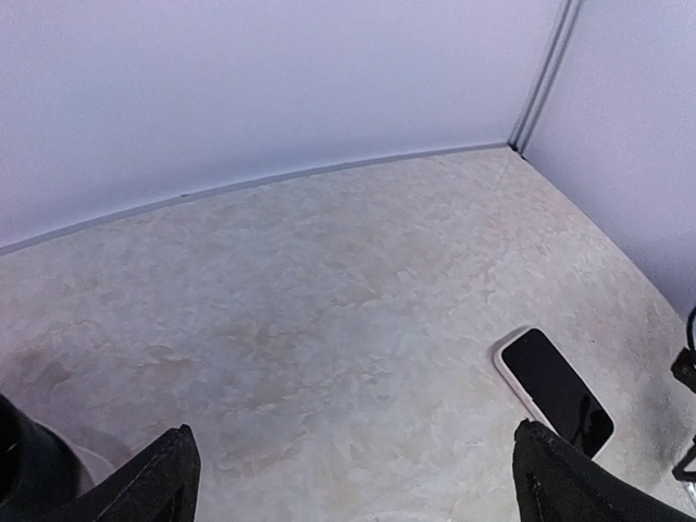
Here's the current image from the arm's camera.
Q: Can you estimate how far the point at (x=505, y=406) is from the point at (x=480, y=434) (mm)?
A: 42 millimeters
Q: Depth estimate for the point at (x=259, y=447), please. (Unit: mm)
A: 273 millimeters
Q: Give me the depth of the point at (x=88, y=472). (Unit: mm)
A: 208 millimeters
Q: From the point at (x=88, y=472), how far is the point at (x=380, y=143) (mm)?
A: 568 millimeters
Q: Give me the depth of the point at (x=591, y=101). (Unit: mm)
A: 570 millimeters
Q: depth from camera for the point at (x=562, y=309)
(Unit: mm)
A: 419 millimeters
